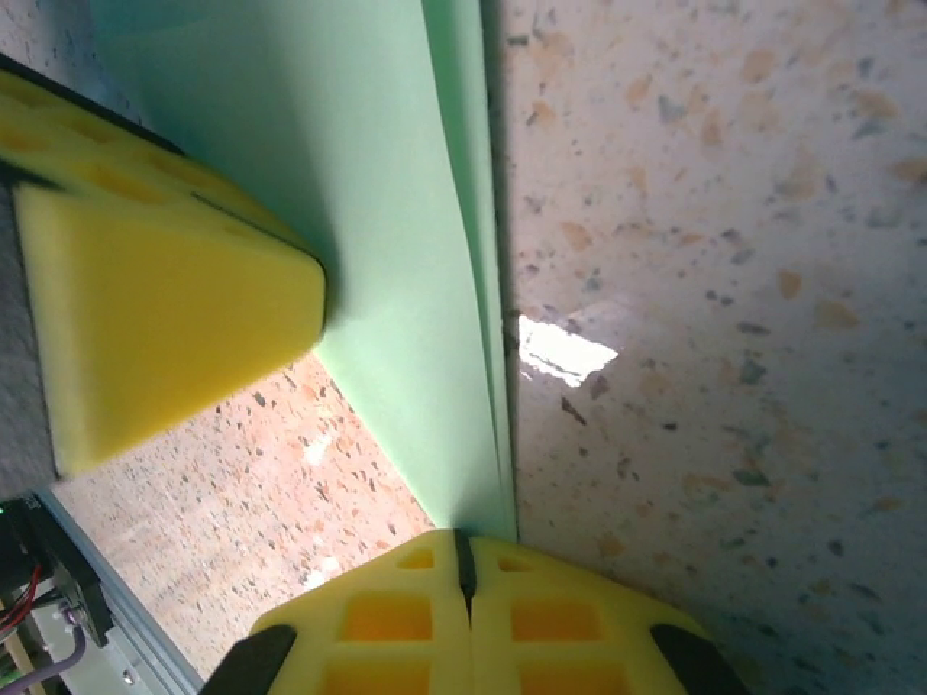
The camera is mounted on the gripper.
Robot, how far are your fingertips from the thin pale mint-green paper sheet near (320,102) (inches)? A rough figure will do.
Close to 3 in.
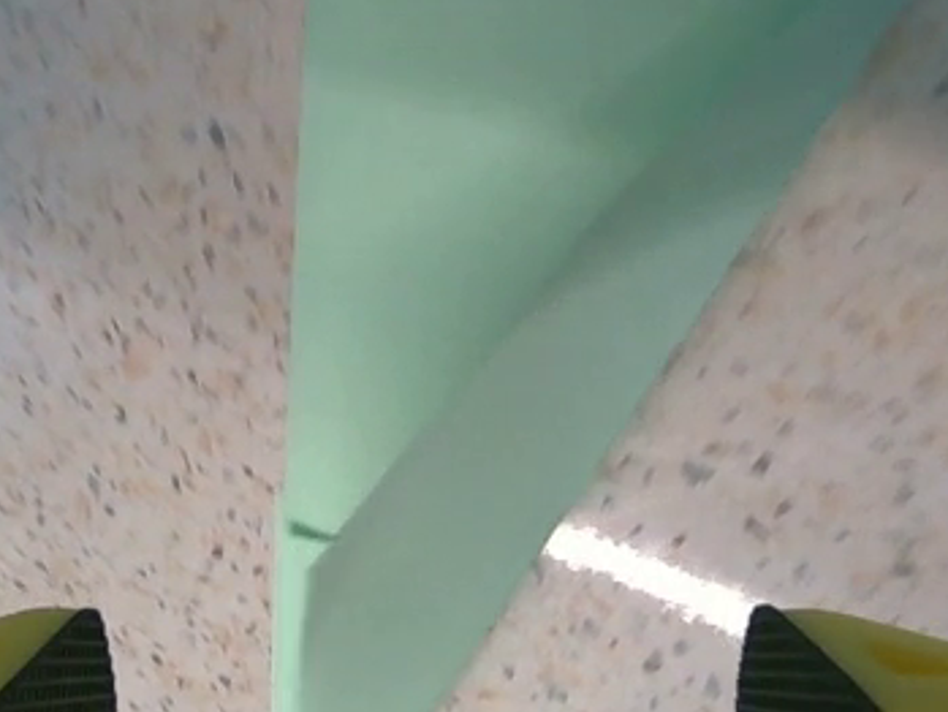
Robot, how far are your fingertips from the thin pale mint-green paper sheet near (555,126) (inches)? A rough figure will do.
Close to 4 in.
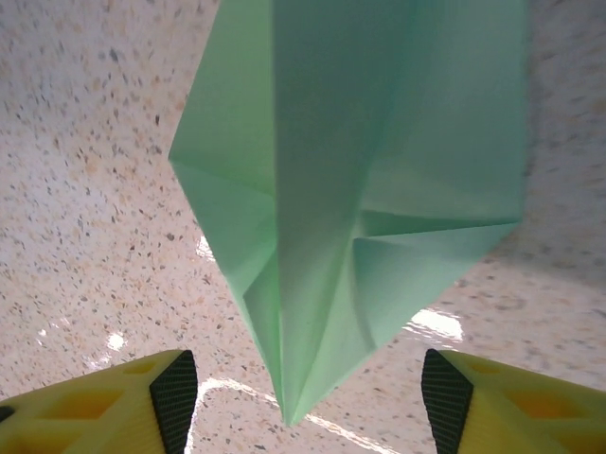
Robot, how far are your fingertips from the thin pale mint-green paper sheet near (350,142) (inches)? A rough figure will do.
Close to 3 in.
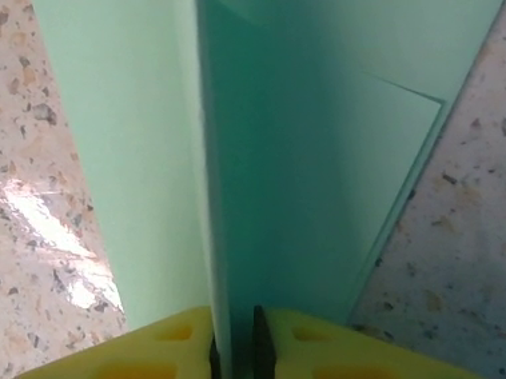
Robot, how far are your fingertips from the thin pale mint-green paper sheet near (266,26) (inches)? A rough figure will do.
Close to 2 in.
